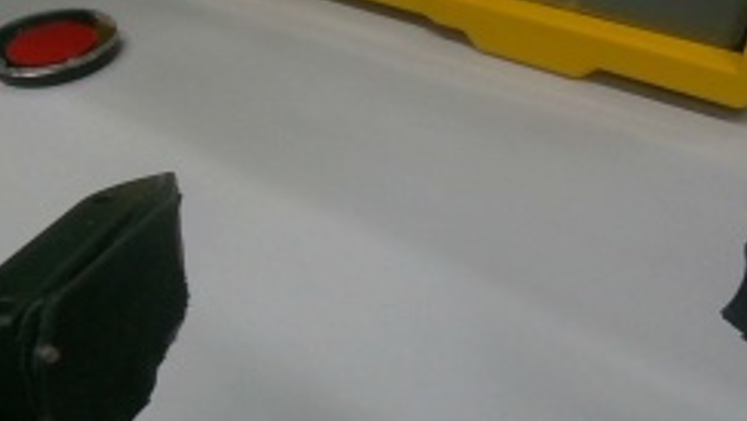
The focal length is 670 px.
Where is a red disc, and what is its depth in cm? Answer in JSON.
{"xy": [50, 44], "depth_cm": 31.2}
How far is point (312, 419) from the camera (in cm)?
17.5
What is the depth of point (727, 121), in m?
0.271
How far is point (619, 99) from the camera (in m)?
0.284
